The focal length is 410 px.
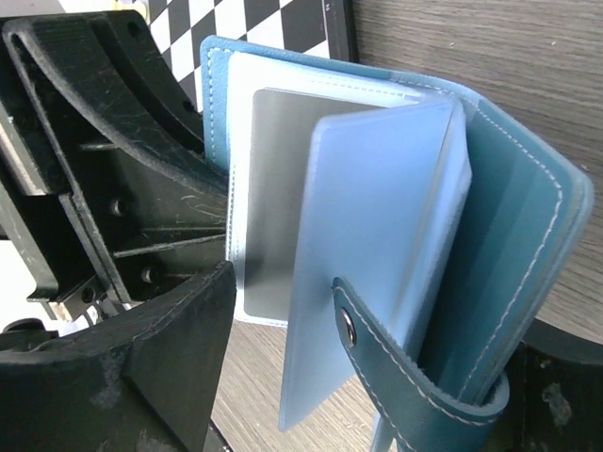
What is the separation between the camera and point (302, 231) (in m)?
0.101

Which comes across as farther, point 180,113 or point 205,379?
point 180,113

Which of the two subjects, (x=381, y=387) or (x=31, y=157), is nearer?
(x=381, y=387)

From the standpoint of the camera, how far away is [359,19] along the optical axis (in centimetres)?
23.8

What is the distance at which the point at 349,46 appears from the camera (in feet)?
0.724

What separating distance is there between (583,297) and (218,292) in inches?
5.73

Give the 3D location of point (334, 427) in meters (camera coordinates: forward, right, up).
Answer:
(0.263, 0.022, -0.131)

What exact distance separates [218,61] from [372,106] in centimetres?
4.9

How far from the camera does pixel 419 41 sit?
0.210 m

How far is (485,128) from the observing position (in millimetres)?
90

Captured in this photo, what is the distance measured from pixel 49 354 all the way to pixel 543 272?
0.081 m

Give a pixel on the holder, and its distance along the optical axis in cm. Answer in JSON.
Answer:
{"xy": [512, 234], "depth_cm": 7.4}

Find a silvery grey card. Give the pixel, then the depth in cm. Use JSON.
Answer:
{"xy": [272, 188], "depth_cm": 12.8}

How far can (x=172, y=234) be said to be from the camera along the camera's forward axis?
15.6 centimetres

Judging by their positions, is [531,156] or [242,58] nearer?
[531,156]

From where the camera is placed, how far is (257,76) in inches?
4.61

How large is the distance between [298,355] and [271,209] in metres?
0.045

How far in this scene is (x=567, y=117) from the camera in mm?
160

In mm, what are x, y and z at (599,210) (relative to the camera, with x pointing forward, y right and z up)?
(152, 120, 6)
